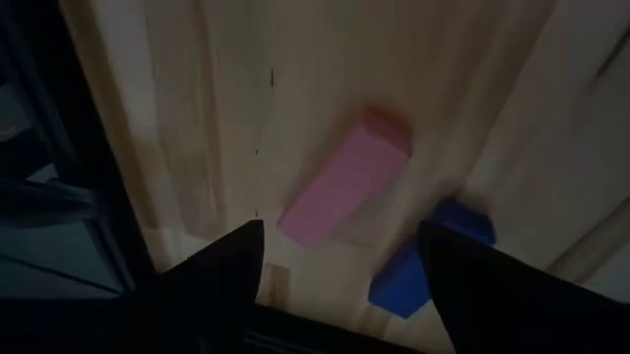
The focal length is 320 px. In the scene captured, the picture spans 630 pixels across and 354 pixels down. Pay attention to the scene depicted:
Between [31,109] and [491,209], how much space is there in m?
0.208

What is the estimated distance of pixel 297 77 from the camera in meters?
0.120

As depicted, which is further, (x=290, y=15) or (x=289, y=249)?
(x=289, y=249)

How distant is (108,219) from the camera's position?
0.604ft

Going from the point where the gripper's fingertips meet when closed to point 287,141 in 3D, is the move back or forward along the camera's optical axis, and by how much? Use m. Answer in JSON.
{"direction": "forward", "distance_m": 0.029}

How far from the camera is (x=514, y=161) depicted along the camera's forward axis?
0.117m

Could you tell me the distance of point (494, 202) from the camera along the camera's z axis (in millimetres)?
130

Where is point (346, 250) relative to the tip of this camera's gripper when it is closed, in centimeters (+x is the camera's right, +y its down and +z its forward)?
(0.5, 1.9, 6.1)

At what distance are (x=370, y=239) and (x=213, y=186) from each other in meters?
0.086

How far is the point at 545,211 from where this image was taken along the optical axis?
4.97 inches

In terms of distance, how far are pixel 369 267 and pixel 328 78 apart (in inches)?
4.20

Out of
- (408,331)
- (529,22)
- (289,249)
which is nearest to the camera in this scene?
(529,22)

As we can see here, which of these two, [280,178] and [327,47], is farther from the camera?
[280,178]

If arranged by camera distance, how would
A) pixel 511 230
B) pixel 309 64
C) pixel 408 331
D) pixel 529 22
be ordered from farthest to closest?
pixel 408 331, pixel 511 230, pixel 309 64, pixel 529 22

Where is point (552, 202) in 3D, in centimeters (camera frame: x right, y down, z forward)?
(9.2, 0.9, 12.3)

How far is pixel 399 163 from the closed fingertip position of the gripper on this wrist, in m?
0.033

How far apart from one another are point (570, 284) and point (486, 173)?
0.215ft

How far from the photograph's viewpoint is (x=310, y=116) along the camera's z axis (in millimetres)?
128

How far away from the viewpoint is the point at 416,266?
0.149 meters

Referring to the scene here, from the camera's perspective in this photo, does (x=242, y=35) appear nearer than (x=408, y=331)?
Yes

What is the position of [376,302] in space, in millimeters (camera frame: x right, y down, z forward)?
(32, 67, 173)

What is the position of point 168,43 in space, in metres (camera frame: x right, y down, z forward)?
(-0.059, -0.054, 0.125)

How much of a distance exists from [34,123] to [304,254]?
14.7cm

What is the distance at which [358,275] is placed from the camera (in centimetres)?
18.1

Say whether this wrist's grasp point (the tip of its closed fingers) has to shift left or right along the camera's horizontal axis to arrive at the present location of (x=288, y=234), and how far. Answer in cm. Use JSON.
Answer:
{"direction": "left", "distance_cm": 2.4}

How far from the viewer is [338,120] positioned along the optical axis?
126 mm

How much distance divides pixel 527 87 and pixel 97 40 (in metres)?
0.164
